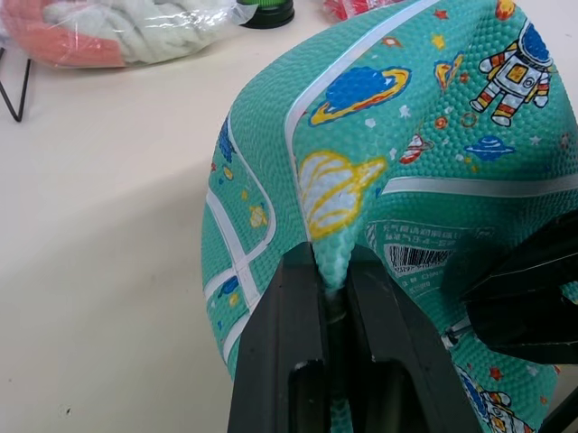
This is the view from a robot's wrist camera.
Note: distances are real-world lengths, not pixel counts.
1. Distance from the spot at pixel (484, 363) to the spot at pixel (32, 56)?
17.4 inches.
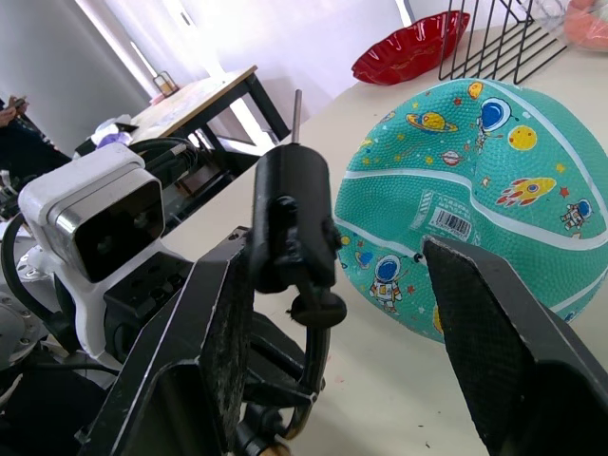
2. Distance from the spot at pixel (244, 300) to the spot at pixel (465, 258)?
2.0 inches.
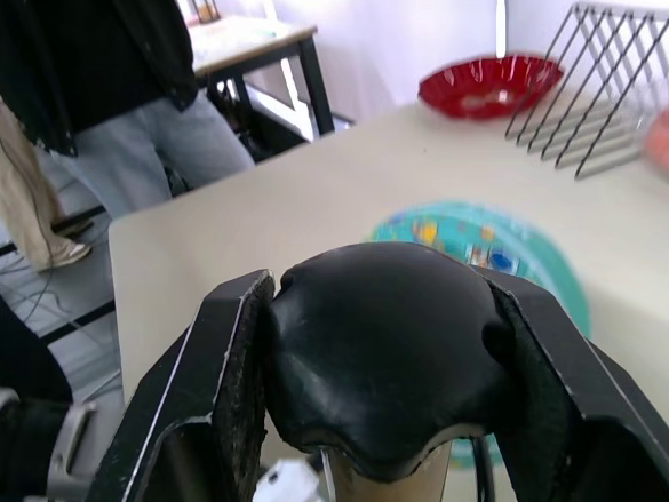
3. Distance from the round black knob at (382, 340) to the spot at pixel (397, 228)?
8.5 inches.
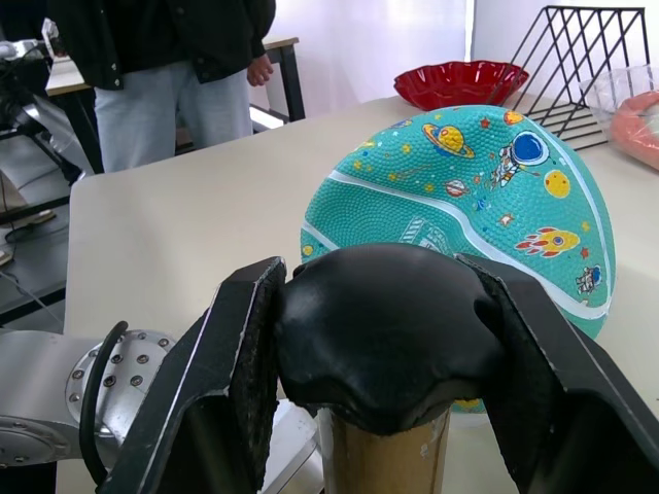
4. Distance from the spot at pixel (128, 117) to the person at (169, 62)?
6.5 inches.
